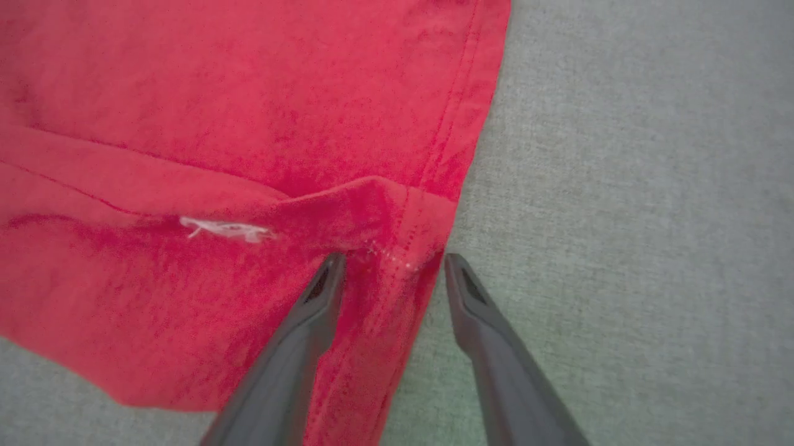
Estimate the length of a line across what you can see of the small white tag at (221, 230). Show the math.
Physical size ≈ 2.8 cm
Edge pixels: (186, 226), (263, 236)
Apparent size = sqrt((263 - 186)^2 + (236 - 226)^2) = 78 px
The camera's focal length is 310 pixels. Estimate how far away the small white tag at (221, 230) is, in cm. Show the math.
Distance = focal length * physical size / apparent size = 310 * 2.8 / 78 = 11.1 cm
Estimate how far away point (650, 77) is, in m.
0.146
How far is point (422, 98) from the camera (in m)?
0.133
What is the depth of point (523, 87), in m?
0.139
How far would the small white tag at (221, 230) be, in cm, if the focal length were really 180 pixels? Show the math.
Distance = focal length * physical size / apparent size = 180 * 2.8 / 78 = 6.5 cm
